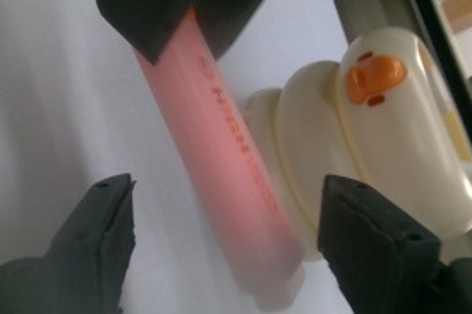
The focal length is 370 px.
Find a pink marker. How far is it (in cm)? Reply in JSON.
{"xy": [210, 134], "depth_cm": 9.5}
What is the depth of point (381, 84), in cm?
14.2
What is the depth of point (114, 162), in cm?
15.0
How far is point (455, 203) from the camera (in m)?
0.146
